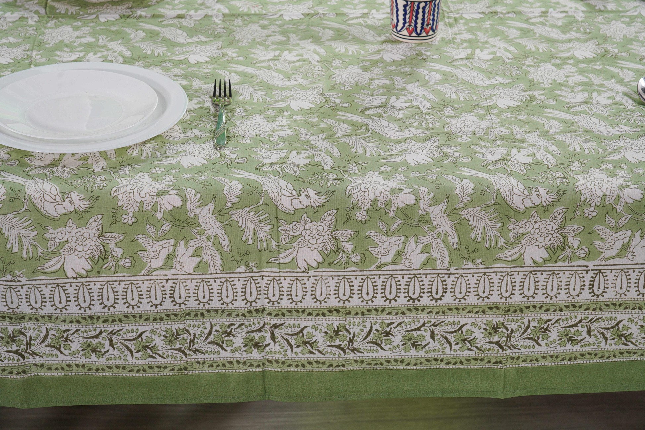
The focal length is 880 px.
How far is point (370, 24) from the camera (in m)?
1.415
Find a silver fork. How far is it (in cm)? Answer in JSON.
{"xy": [222, 102], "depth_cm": 117.7}
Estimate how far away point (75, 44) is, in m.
1.323
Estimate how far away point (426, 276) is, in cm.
109.8
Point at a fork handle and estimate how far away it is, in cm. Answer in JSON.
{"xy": [220, 128], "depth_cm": 111.6}
